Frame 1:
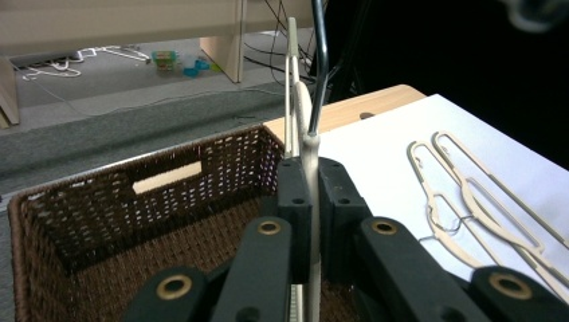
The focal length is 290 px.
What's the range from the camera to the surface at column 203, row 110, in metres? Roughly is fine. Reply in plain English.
The depth of the surface at column 203, row 110 is 1.7 metres.

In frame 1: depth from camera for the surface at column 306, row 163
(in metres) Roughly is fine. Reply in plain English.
The camera sees the surface at column 306, row 163 at a depth of 0.1 metres.

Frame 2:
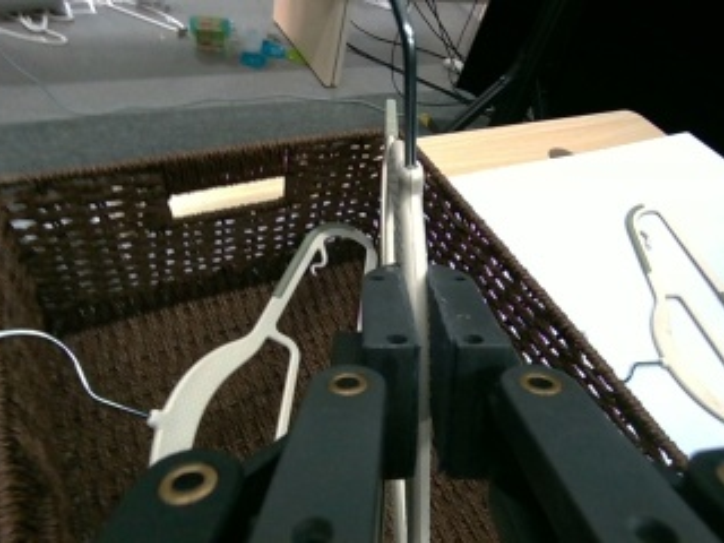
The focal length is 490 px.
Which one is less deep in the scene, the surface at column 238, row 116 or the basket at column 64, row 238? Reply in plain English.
Comparing the surface at column 238, row 116 with the basket at column 64, row 238, the nearer to the camera is the basket at column 64, row 238.

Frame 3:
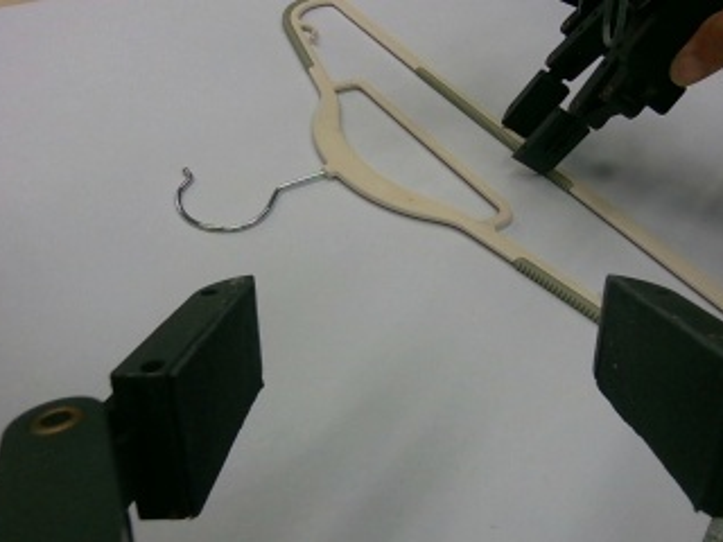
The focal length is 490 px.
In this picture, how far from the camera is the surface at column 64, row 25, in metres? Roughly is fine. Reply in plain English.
The depth at the surface at column 64, row 25 is 0.3 metres.

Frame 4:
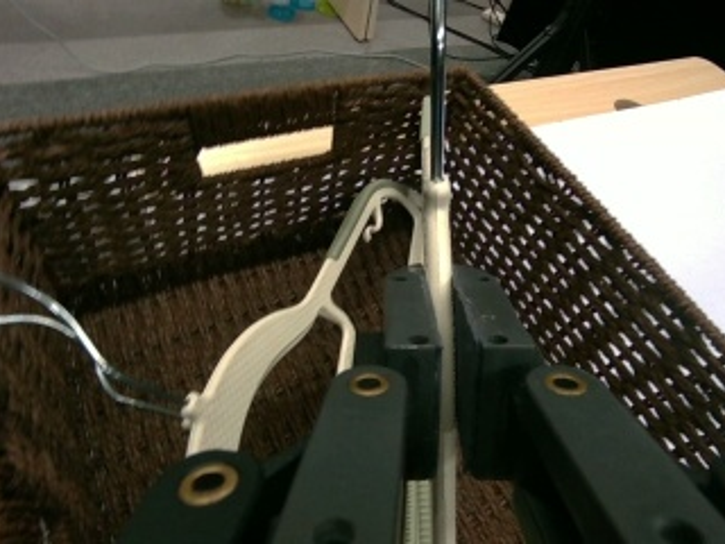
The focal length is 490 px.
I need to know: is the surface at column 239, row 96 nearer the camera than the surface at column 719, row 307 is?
yes

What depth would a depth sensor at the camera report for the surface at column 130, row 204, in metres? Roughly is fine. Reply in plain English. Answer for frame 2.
The distance from the camera to the surface at column 130, row 204 is 0.3 metres.

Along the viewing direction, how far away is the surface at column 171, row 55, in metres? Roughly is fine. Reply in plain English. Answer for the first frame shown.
The surface at column 171, row 55 sits 2.2 metres from the camera.

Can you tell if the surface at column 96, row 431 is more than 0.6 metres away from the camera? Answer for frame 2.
no

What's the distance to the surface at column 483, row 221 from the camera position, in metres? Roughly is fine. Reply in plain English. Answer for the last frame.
The z-distance from the camera to the surface at column 483, row 221 is 0.3 metres.

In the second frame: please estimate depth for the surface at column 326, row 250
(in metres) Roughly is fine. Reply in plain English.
The camera sees the surface at column 326, row 250 at a depth of 0.4 metres.

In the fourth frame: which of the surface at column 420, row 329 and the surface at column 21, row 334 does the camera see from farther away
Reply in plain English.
Of the surface at column 420, row 329 and the surface at column 21, row 334, the one farther from the camera is the surface at column 21, row 334.

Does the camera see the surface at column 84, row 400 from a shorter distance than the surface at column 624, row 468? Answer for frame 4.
no

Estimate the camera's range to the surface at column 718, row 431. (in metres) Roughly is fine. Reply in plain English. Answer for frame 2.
The surface at column 718, row 431 appears at a camera distance of 0.4 metres.

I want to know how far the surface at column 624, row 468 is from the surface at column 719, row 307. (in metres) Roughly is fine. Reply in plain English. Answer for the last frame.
A straight line from the surface at column 624, row 468 to the surface at column 719, row 307 would be 0.4 metres long.

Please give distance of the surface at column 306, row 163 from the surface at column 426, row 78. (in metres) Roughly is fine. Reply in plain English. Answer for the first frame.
Taking depth into account, the surface at column 306, row 163 and the surface at column 426, row 78 are 1.4 metres apart.

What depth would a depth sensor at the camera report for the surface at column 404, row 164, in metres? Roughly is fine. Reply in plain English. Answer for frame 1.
The camera's distance to the surface at column 404, row 164 comes out to 0.5 metres.

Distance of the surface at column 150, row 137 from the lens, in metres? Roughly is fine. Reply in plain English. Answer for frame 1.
Looking through the camera, the surface at column 150, row 137 is about 1.5 metres away.

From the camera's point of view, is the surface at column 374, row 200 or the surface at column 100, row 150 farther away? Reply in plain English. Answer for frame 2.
Looking at the surface at column 100, row 150 and the surface at column 374, row 200, the one further back is the surface at column 100, row 150.

